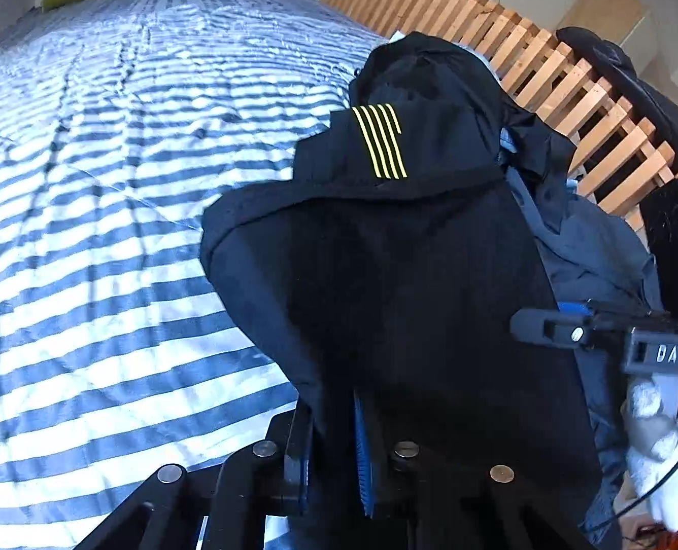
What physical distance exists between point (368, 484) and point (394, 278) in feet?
0.36

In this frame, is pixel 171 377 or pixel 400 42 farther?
pixel 400 42

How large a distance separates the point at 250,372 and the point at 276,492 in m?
0.08

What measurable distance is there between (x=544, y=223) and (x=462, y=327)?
0.18m

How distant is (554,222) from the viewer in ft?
0.86

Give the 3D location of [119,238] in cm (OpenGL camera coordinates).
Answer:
(-12.6, 2.4, -14.6)

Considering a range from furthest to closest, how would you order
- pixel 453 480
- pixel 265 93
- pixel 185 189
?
pixel 265 93, pixel 185 189, pixel 453 480

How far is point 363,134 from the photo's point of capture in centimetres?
22.0

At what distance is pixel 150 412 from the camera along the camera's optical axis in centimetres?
11.2

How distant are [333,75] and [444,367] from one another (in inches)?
14.91

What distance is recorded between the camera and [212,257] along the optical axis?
13.2 centimetres

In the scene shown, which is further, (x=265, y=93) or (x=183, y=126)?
(x=265, y=93)

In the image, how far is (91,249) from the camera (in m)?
0.14

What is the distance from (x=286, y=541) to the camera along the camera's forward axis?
100 millimetres

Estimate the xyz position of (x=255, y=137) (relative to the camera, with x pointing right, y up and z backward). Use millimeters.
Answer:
(-67, 113, -228)

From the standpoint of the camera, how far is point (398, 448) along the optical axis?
0.238 ft

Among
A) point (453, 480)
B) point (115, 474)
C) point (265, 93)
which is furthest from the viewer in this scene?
point (265, 93)

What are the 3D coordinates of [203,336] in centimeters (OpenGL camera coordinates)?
(-6.6, -2.9, -13.9)

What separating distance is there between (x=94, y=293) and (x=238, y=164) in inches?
5.15

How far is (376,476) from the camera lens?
2.53 inches

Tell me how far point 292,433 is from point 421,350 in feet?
0.30

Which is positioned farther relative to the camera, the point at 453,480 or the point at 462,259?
the point at 462,259

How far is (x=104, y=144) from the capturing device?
0.18 meters
